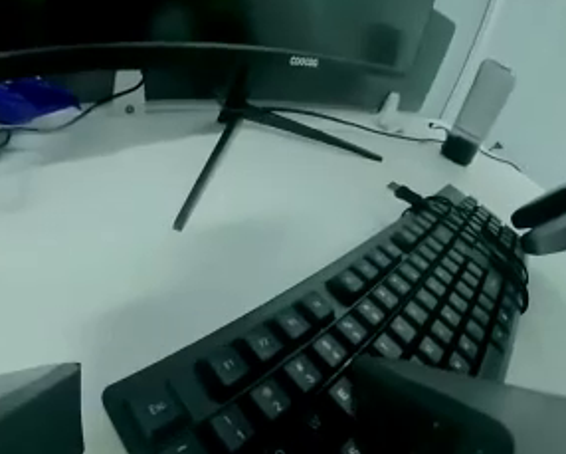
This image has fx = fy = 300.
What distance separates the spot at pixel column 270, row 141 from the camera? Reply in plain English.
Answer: 37.0 centimeters.
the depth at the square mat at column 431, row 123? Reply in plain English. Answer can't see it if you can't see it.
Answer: can't see it
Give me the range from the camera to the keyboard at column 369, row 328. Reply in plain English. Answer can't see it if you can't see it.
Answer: About 15.3 centimeters from the camera.
